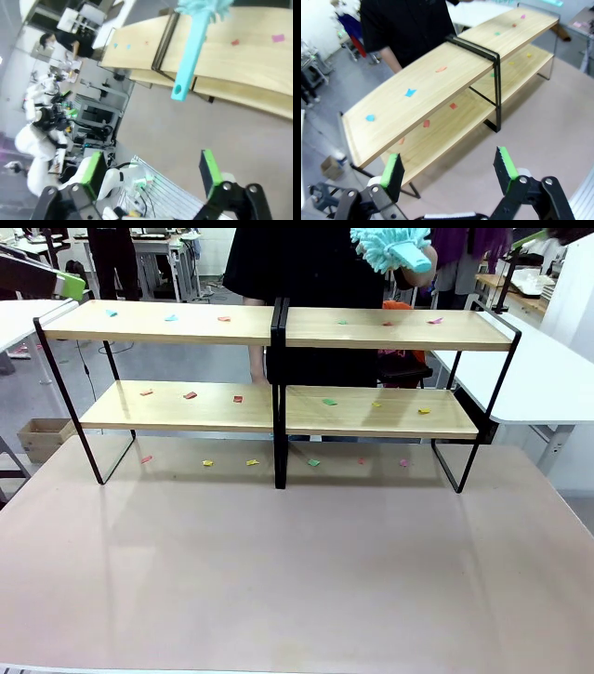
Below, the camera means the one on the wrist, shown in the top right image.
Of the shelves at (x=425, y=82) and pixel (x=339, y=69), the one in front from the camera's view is the shelves at (x=425, y=82).
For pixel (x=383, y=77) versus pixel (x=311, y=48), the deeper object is pixel (x=311, y=48).
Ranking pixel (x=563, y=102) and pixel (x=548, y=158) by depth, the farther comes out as pixel (x=563, y=102).
